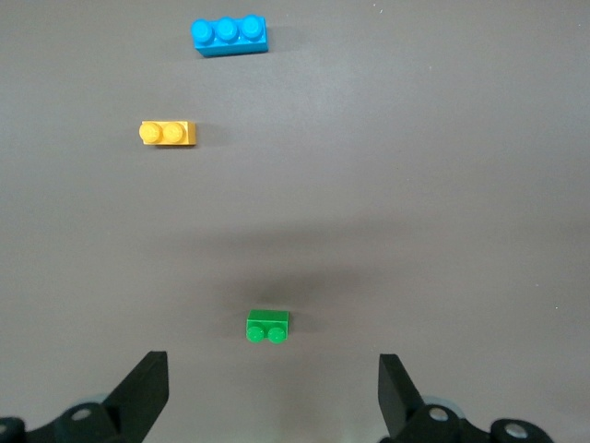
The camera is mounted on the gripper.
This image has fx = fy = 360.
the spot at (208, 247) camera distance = 55.5 centimeters
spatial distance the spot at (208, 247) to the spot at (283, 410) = 31.4 centimeters
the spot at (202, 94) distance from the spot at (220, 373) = 44.7 centimeters
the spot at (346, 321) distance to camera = 58.1 centimeters
